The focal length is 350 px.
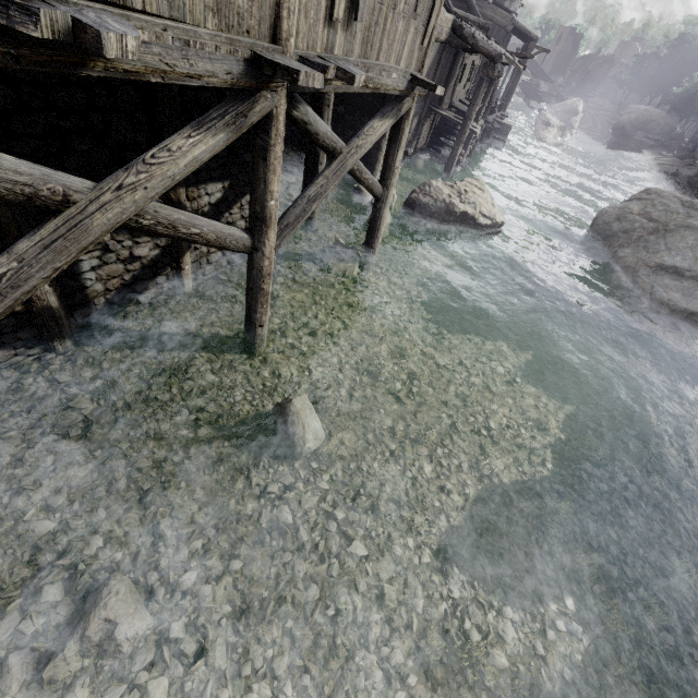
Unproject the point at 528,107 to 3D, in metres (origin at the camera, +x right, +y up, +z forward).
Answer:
(26.67, 35.91, 51.88)

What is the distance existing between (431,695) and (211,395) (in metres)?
5.07

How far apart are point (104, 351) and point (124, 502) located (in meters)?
2.71

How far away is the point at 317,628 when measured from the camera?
14.0 feet

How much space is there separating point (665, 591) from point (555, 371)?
4.97 meters

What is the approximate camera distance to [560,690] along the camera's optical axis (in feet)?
14.6

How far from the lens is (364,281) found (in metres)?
9.70

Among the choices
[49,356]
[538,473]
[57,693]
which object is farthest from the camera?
[538,473]

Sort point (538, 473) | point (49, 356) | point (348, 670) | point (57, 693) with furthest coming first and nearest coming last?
point (538, 473), point (49, 356), point (348, 670), point (57, 693)

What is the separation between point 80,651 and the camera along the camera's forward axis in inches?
140

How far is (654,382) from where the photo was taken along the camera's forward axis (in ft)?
33.0

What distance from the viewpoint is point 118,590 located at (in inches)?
149

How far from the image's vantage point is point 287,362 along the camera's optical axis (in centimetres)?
704

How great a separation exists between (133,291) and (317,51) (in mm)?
5011

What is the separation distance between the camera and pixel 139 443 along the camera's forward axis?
5.12 metres

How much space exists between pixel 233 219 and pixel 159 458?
5263 mm

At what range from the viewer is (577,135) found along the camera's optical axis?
4722 cm

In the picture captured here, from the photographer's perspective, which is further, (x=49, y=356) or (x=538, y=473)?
(x=538, y=473)

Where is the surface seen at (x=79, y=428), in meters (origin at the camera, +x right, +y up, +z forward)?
(-3.87, -1.13, 5.00)

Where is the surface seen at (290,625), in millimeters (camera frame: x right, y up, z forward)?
(-704, -3336, 4211)

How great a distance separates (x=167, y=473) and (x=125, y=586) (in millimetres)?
1399

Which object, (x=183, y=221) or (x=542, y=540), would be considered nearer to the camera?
(x=183, y=221)
